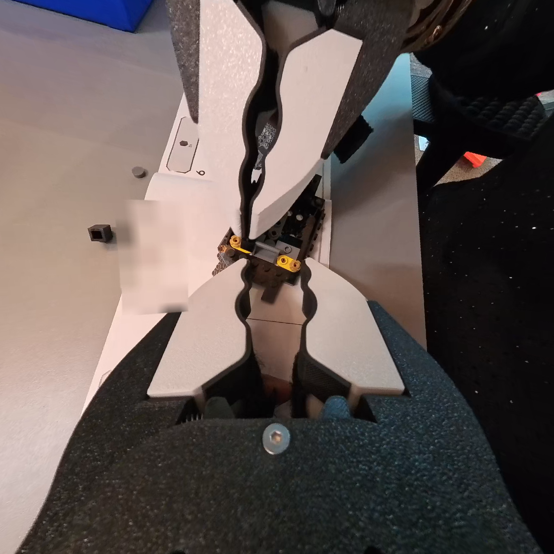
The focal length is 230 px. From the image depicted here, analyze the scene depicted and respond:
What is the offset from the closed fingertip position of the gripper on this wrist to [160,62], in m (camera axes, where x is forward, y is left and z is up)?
(0.060, 0.103, 0.181)

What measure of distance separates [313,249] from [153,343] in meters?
0.12

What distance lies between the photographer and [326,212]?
17.6 cm

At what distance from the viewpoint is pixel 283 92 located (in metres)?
0.10

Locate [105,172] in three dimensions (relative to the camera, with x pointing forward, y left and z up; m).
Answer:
(0.164, 0.121, 0.074)

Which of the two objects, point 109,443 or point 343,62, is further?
point 343,62

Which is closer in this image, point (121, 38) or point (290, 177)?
point (290, 177)

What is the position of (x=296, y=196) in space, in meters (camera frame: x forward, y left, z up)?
(0.118, -0.010, 0.041)

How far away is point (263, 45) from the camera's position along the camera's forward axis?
0.292ft

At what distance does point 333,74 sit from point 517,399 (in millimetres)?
184

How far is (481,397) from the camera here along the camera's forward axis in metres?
0.14

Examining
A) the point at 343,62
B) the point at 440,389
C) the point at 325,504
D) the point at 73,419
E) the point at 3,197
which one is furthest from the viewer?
the point at 3,197

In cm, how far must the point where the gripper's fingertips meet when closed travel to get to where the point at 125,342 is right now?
9.8

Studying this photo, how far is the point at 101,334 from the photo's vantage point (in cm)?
13.1

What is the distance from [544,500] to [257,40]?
24.7cm

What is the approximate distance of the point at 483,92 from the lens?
217mm

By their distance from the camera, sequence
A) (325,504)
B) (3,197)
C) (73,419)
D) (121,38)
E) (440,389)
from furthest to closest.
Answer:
1. (121,38)
2. (3,197)
3. (73,419)
4. (440,389)
5. (325,504)

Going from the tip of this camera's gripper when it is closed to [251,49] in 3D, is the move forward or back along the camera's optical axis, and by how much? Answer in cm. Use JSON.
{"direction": "back", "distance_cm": 5.4}

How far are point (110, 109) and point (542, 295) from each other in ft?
1.03

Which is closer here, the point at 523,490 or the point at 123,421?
the point at 123,421

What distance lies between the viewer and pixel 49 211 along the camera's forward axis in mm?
149

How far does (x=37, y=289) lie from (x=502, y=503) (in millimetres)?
204

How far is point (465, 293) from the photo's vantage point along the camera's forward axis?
0.515ft

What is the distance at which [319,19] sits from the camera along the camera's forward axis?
8.9 centimetres

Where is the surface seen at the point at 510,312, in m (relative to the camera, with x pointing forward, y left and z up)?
(0.136, -0.136, -0.021)

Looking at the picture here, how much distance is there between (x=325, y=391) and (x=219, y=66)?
0.13m

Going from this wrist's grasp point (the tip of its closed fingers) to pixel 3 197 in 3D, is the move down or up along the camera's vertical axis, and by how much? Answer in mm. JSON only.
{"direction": "up", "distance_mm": 42}
